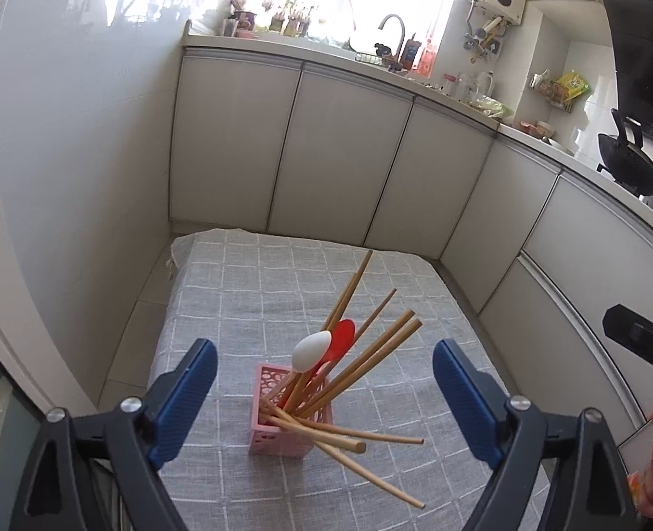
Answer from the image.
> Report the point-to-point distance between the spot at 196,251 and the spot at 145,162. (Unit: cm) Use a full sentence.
Taking depth into account, the spot at 196,251 and the spot at 145,162 are 36.0 cm apart.
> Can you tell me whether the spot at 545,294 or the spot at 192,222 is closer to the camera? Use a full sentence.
Between the spot at 545,294 and the spot at 192,222, the one that comes first in depth is the spot at 545,294.
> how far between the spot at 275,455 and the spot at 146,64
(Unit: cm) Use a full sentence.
In the real scene, the spot at 275,455 and the spot at 146,64 are separated by 79.3 cm, point to point.
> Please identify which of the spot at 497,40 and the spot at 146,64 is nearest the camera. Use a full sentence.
Looking at the spot at 497,40 and the spot at 146,64, the camera sits closer to the spot at 146,64.
